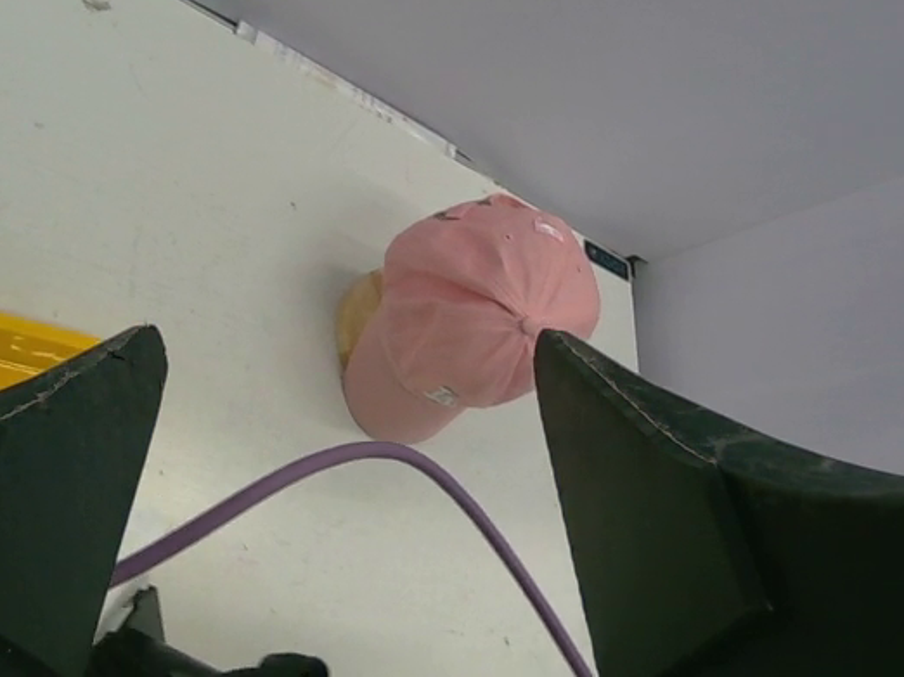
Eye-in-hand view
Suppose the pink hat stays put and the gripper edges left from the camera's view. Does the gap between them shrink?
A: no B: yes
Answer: A
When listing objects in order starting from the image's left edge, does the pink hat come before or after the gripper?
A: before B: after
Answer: B
